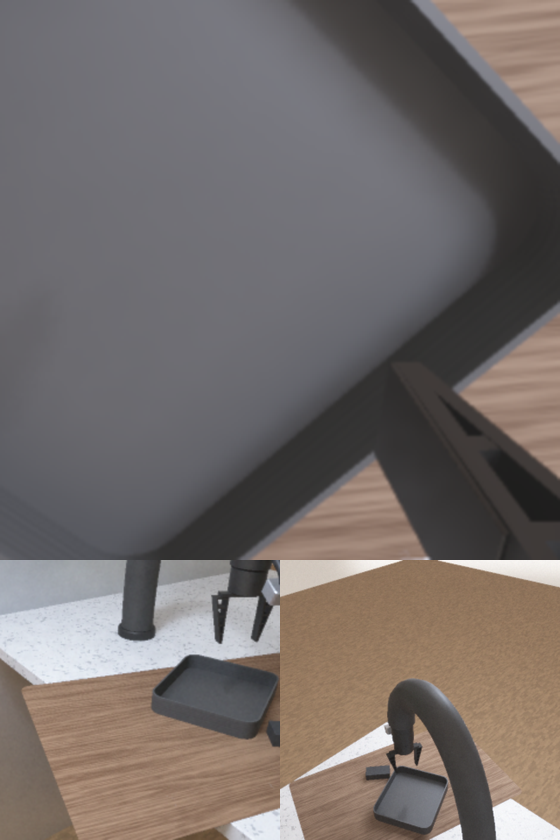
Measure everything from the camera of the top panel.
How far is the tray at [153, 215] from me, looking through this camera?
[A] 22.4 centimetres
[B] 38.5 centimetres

[A]

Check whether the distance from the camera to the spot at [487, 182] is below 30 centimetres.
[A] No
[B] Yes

[B]

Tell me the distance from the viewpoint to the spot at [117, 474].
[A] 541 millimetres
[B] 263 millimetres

[B]

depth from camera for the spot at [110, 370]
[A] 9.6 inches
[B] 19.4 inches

[A]

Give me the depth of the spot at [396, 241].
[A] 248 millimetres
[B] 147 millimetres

[A]

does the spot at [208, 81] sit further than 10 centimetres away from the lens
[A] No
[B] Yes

[B]

